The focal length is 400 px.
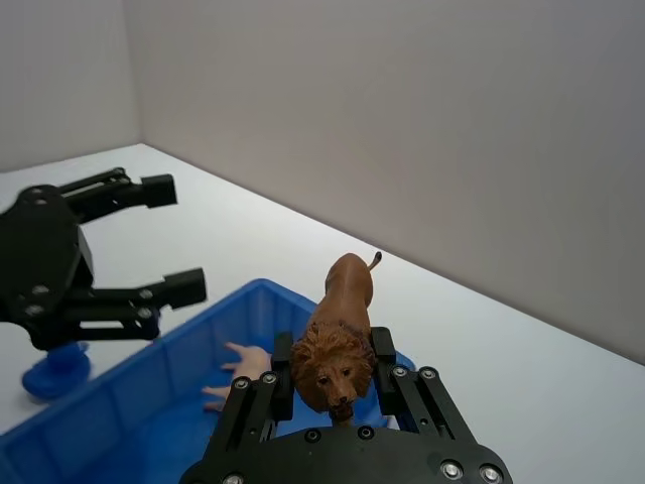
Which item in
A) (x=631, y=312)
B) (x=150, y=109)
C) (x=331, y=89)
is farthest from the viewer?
(x=150, y=109)

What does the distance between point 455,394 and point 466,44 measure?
0.36 meters

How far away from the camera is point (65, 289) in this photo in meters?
0.17

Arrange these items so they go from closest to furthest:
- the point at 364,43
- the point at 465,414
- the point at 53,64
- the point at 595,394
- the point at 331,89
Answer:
the point at 465,414 < the point at 595,394 < the point at 364,43 < the point at 331,89 < the point at 53,64

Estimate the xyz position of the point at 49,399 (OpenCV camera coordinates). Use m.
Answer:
(-0.232, 0.135, 0.336)

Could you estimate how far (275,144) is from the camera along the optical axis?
25.46 inches

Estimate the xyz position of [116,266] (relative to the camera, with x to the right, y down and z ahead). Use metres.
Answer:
(-0.264, 0.031, 0.512)

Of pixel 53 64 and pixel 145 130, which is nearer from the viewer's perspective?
pixel 53 64

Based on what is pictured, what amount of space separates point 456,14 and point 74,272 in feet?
1.43

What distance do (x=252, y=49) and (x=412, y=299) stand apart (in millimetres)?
438

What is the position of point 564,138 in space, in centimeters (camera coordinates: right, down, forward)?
(25.0, -10.6, 40.2)

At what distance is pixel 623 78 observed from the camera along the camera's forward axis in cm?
35.8

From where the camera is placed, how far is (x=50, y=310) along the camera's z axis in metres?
0.16

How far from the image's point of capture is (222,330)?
0.36 meters

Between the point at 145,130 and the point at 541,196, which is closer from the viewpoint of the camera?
the point at 541,196

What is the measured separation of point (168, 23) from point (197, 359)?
0.61 metres

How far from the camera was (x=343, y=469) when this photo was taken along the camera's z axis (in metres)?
0.10

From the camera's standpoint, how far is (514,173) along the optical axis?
44.5 centimetres

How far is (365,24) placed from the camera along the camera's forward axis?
484mm

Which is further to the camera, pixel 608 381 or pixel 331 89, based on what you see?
pixel 331 89

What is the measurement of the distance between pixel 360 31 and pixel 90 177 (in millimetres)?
392

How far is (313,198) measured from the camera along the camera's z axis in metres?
0.64
